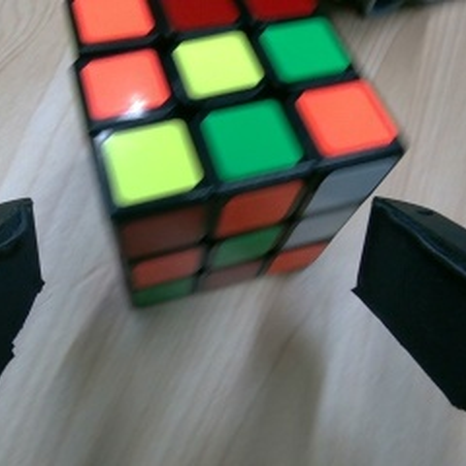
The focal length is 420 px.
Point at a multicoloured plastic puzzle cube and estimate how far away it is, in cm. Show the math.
Location: (247, 144)
Edges: (96, 156), (372, 90)
Size in the image = √((372 - 96)² + (156 - 90)²) = 284 px
True size ≈ 5.5 cm
Depth = focal length · true size / size in the image = 420 · 5.5 / 284 = 8.1 cm
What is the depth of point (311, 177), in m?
0.078
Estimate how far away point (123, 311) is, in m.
0.120
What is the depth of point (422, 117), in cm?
15.4
